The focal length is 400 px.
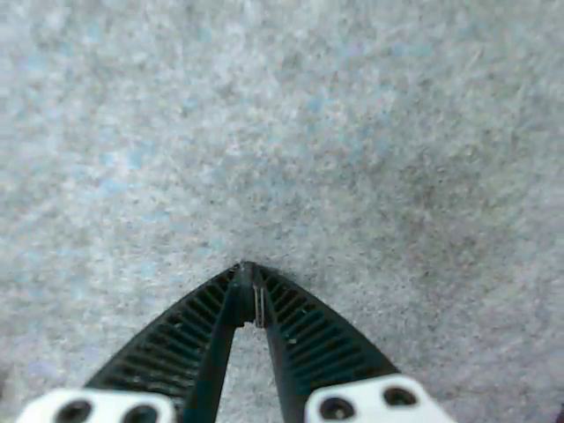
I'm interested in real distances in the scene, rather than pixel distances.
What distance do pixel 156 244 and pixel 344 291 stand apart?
5.7 cm

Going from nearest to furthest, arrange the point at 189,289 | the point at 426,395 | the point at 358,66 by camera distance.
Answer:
1. the point at 426,395
2. the point at 358,66
3. the point at 189,289

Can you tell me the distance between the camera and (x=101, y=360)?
0.428 feet

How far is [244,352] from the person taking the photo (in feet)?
0.423

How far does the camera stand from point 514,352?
13.0 cm

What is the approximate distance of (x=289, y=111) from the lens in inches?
3.96

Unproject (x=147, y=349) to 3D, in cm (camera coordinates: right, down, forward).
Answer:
(-2.8, 3.1, 8.9)

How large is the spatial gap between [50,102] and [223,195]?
48mm

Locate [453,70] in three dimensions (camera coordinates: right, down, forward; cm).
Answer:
(4.4, -3.3, 9.8)

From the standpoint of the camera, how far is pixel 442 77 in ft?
0.322

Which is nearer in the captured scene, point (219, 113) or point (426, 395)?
point (426, 395)

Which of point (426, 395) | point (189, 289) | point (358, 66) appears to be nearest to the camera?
point (426, 395)

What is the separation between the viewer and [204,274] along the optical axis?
0.118 metres

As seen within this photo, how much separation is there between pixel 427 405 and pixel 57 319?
0.107 metres

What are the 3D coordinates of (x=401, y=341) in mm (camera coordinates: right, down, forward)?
(41, 42, 127)

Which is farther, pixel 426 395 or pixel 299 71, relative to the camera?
pixel 299 71

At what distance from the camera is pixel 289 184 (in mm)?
108

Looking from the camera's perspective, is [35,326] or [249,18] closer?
[249,18]

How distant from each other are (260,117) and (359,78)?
0.026 metres

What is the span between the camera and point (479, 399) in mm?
137

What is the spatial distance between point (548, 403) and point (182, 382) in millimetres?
133

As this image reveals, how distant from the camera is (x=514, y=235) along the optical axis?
11.4cm
